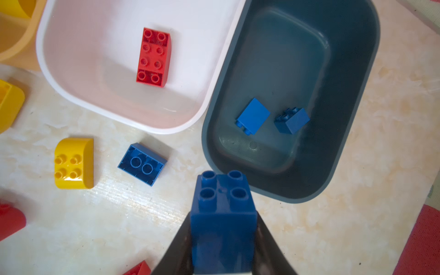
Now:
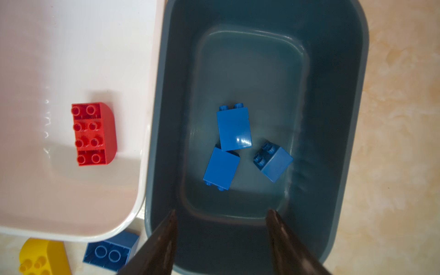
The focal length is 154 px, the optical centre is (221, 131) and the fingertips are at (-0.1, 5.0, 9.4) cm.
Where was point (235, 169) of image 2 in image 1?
[264, 120]
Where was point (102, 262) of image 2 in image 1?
[135, 172]
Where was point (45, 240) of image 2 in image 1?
[83, 141]
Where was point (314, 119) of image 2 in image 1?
[327, 97]
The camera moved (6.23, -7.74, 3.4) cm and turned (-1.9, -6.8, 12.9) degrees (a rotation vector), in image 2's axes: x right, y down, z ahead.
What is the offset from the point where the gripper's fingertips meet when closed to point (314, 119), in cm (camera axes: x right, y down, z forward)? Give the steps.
Same point in image 1: (327, 97)
Lens distortion: small
Without the rotation = (327, 97) rotated by (1.9, 6.8, -12.9) degrees = (345, 61)
Disparity in y = 61 − 119 = -58 px
Pixels from centre = 61 − 131 = -70 px
Depth = (focal length × move down − pixels from centre × move ahead) ÷ disparity = (154 × (-7.74) − (-70) × 3.4) ÷ (-58) = (-1191.96 − (-238)) ÷ (-58) = -953.96 ÷ (-58) = 16.4 cm
Right of the camera = (x − centre x) × depth ÷ focal length = (314 − 221) × 16.4 ÷ 154 = 9.9 cm
Down from the camera = (y − centre y) × depth ÷ focal length = (119 − 131) × 16.4 ÷ 154 = -1.3 cm
Offset = (right, down, depth) − fingertips = (9.9, -1.3, 16.4) − (-0.1, 5.0, 9.4) = (10.0, -6.3, 7.0) cm
Would the fingertips close on that exact spot? no
